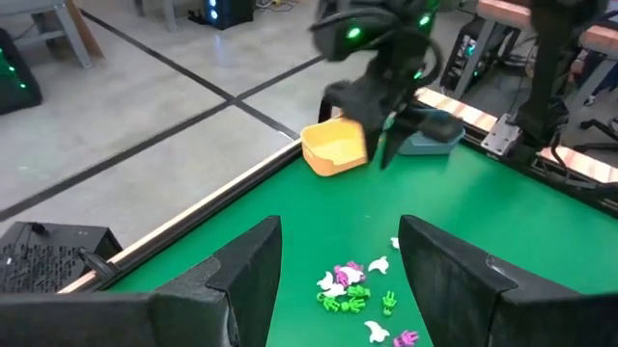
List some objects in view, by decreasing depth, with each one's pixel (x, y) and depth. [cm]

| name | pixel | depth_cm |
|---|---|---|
| black computer tower | [464, 46] | 274.7 |
| black computer tower | [36, 257] | 78.6 |
| yellow plastic bin | [333, 146] | 70.1 |
| white plastic toy | [381, 264] | 50.6 |
| white plastic toy | [353, 276] | 48.1 |
| pink hand toy | [341, 278] | 47.9 |
| white plastic toy | [326, 282] | 47.7 |
| white plastic toy | [337, 289] | 46.7 |
| green hand toy | [357, 291] | 46.2 |
| green hand toy | [389, 302] | 45.8 |
| green hand toy | [329, 304] | 45.2 |
| green hand toy | [355, 305] | 45.1 |

